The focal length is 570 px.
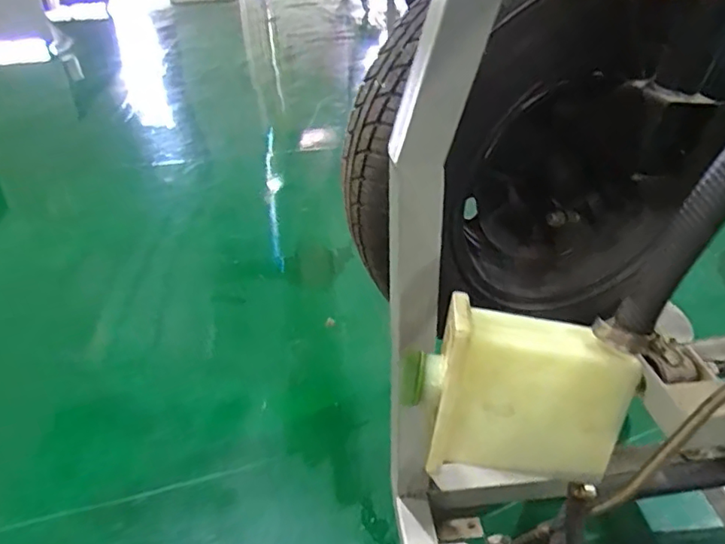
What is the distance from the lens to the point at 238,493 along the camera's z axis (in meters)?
0.90

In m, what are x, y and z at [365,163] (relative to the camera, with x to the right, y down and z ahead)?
(0.003, -0.131, 0.689)

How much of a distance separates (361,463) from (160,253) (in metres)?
1.23

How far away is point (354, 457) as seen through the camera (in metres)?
0.94

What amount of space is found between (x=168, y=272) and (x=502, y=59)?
4.974 ft

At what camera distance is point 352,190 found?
2.414 feet

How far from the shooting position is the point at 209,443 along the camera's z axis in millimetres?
978

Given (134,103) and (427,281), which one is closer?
(427,281)

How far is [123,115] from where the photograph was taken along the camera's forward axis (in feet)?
8.38

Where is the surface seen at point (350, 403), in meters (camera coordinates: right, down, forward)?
(-0.022, 0.242, 1.050)

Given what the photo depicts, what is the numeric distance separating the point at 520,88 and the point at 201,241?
4.318 ft

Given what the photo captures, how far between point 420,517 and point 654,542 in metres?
0.35

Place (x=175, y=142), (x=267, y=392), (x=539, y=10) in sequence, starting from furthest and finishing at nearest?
(x=175, y=142) → (x=267, y=392) → (x=539, y=10)

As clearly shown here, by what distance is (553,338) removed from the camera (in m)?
0.39

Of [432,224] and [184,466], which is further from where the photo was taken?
[184,466]

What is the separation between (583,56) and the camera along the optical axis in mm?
666

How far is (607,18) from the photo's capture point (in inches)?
24.82

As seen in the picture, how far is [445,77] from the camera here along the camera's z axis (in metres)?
0.43

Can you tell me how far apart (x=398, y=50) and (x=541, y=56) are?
159mm

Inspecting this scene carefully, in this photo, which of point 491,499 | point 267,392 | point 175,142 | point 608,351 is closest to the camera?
point 608,351

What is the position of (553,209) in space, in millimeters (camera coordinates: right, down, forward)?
(273, -89, 818)

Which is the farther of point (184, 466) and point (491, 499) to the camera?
point (184, 466)

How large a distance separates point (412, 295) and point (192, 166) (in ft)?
5.21
